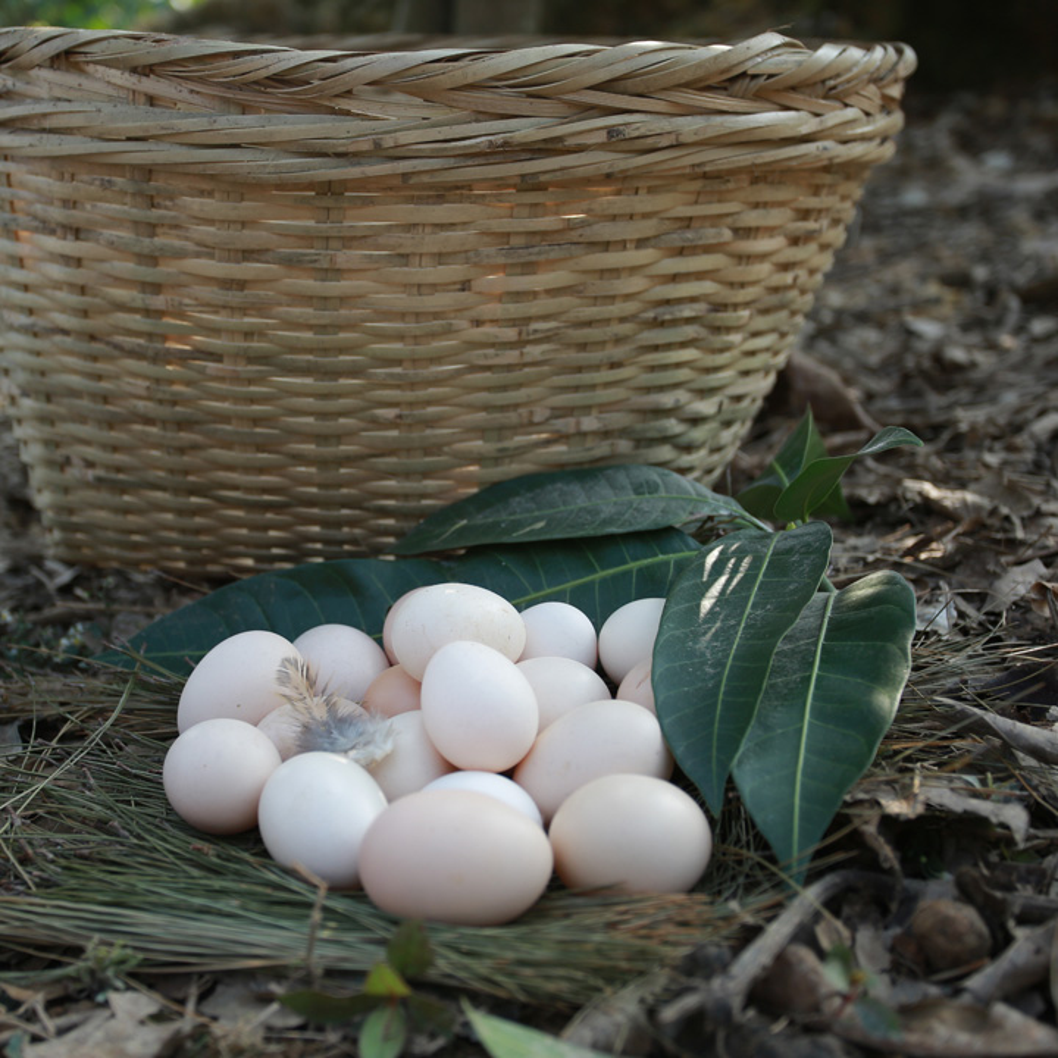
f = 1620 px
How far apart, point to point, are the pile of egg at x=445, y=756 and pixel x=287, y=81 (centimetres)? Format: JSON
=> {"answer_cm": 22.6}
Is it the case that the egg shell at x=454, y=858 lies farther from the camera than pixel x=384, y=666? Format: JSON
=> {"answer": false}
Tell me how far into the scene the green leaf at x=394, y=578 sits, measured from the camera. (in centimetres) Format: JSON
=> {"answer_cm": 58.7}
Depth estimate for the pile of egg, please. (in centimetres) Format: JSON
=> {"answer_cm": 48.9}
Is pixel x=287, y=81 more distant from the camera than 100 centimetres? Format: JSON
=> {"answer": false}
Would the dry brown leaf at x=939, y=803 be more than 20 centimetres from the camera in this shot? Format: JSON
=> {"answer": true}
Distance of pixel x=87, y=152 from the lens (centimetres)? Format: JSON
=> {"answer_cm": 54.4}
